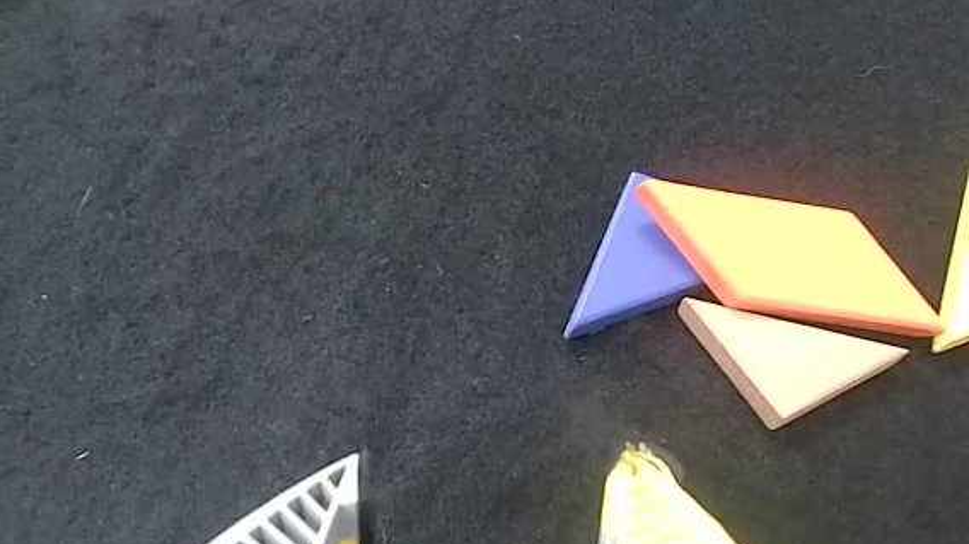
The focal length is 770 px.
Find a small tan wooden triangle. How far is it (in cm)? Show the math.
Position in the image: (789, 367)
Edge pixels: (770, 426), (794, 323)
Size in pixels = √((794 − 770)² + (426 − 323)²) = 106 px
Actual size ≈ 2.4 cm
Distance = focal length × actual size ÷ size in pixels = 770 × 2.4 ÷ 106 = 17.4 cm
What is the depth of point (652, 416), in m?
0.175
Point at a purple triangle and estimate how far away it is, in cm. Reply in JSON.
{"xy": [640, 273], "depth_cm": 18.1}
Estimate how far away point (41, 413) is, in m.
0.187
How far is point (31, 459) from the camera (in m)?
0.182
